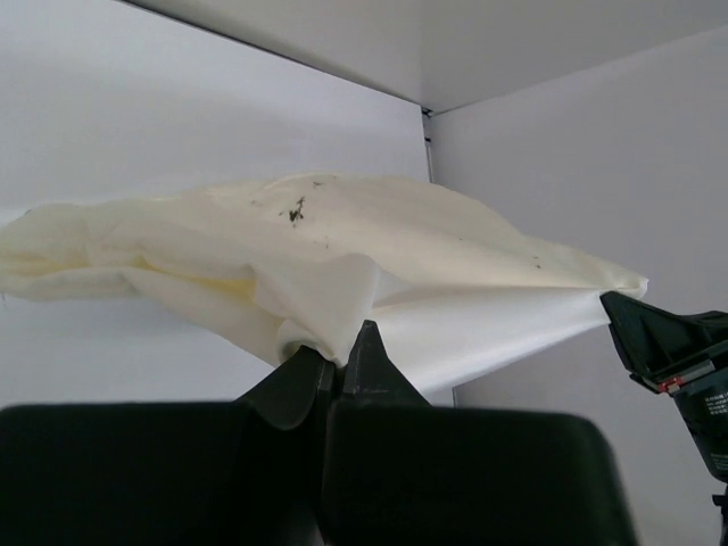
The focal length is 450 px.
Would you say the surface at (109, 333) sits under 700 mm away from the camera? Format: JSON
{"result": true}
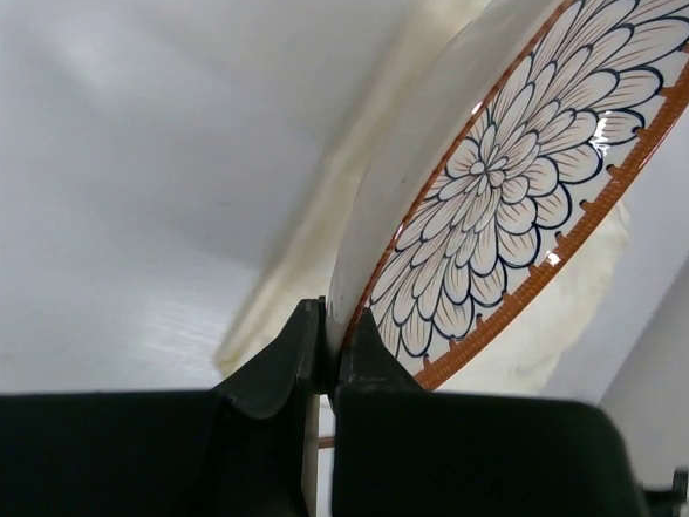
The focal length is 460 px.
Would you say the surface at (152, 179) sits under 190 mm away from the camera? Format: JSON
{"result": false}
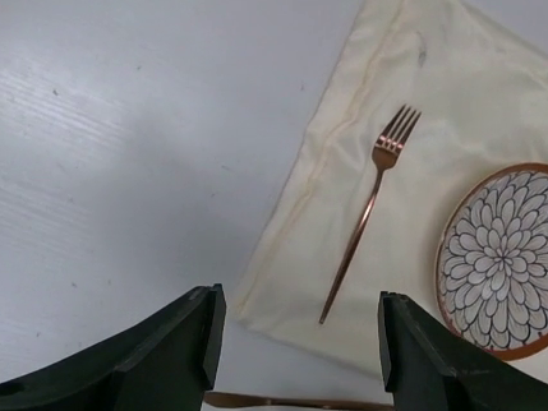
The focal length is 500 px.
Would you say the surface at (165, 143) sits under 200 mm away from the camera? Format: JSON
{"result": false}
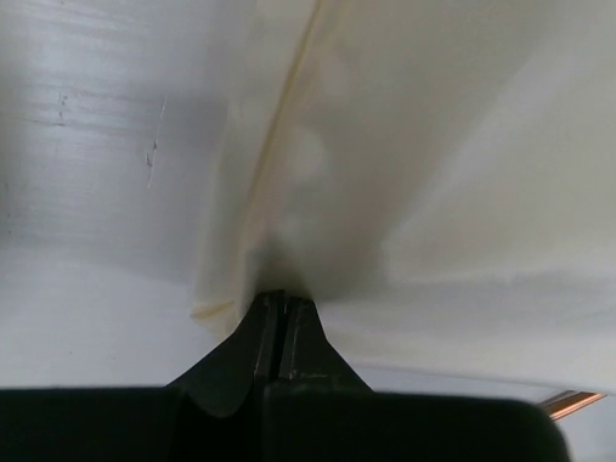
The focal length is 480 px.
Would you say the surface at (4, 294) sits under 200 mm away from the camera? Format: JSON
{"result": true}
